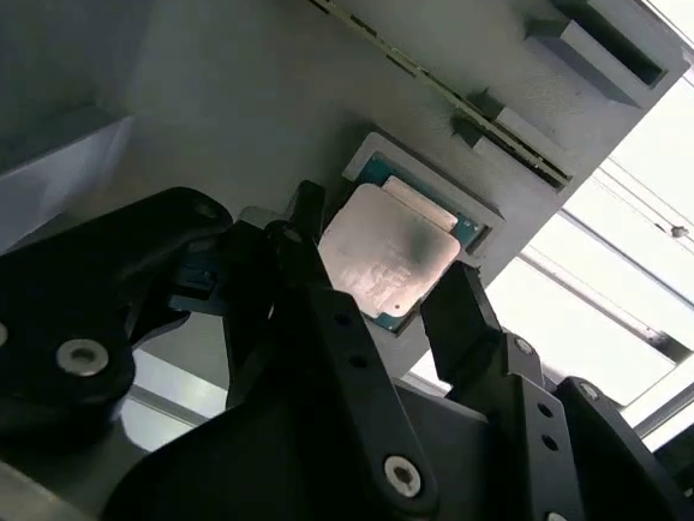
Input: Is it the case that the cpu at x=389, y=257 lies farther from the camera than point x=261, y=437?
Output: Yes
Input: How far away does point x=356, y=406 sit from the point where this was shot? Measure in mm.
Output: 68 mm
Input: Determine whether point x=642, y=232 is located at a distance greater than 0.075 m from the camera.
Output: Yes
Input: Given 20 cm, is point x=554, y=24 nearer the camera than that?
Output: Yes
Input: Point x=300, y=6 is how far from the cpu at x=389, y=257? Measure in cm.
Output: 8 cm
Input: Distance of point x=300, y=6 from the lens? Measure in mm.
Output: 144 mm
